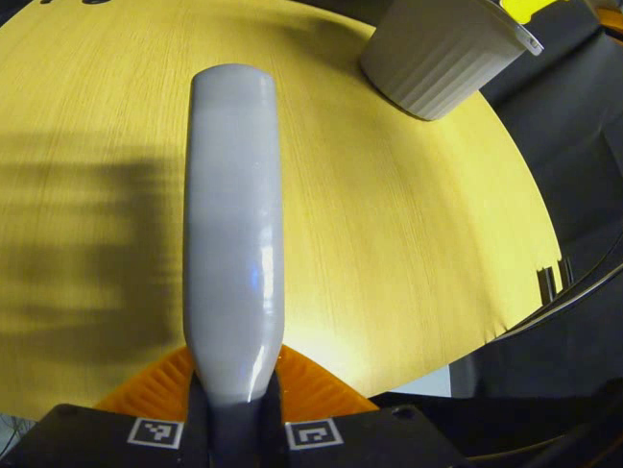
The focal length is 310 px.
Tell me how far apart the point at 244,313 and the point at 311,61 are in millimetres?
276

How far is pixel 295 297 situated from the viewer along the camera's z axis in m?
0.17

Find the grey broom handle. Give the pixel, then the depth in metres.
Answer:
[233, 229], 0.097 metres

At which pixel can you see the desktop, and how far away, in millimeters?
[27, 142], 117 millimeters

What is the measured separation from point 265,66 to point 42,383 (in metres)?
0.30

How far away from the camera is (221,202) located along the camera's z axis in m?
0.10

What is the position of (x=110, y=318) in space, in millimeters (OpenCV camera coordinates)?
(-94, 50, 121)

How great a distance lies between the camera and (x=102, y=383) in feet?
0.35

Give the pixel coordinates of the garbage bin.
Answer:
(444,46)

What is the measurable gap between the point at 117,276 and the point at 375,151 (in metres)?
0.22

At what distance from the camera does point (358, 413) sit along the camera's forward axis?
7.9cm

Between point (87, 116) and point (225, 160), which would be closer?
point (225, 160)

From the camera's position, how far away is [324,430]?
2.80 inches

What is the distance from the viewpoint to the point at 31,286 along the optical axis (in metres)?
0.10

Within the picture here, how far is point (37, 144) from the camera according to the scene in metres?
0.12

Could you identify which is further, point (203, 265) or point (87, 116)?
point (87, 116)

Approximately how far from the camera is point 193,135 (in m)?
0.10

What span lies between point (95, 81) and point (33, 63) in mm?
71

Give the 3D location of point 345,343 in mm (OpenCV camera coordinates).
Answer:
(23, 74, 175)

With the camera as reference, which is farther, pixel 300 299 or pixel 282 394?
pixel 300 299
